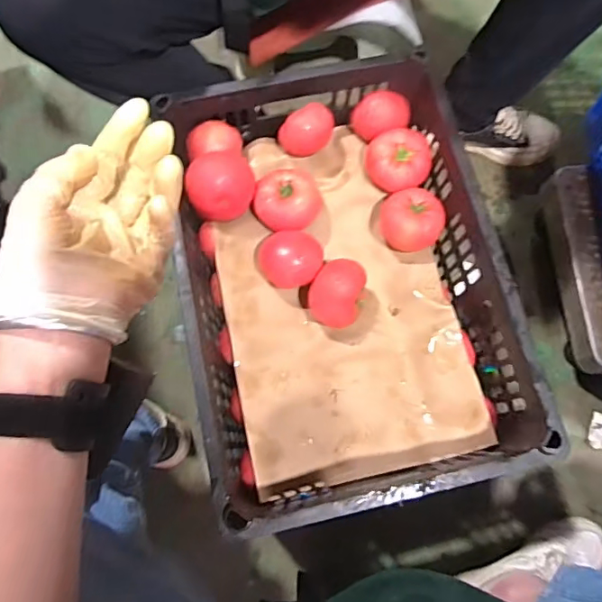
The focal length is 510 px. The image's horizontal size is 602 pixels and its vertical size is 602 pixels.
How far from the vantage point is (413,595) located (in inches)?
18.86

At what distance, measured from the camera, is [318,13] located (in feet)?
2.56

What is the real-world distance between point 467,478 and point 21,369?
415 mm

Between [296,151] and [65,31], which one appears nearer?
[65,31]

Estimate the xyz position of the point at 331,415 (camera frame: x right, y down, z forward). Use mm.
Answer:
(36, 139, 619)

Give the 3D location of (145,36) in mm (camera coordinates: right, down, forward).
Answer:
(-174, -296, 574)

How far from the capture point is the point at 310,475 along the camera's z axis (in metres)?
0.59

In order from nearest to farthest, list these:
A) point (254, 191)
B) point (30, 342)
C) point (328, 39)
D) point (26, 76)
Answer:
1. point (30, 342)
2. point (254, 191)
3. point (328, 39)
4. point (26, 76)

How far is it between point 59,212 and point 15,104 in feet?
3.50

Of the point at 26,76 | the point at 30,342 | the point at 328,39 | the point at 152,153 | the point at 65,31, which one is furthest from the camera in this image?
the point at 26,76

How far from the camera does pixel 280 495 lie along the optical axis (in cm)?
58.9

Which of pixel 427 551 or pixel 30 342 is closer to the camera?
pixel 30 342

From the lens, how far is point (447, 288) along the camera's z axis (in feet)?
2.32

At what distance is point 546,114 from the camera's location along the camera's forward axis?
100.3 centimetres

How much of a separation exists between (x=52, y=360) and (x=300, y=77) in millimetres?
508

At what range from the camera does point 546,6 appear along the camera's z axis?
65.5cm

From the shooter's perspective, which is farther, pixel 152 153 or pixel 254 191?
pixel 254 191

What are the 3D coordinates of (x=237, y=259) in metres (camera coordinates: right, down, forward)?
(-0.085, -0.055, 0.689)

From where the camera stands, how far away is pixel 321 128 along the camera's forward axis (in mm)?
663

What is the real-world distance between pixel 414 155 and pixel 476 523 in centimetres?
54.5

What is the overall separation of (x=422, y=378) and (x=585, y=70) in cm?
84.4

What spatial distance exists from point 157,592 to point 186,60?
634mm

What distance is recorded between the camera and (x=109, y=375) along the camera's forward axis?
0.28 m
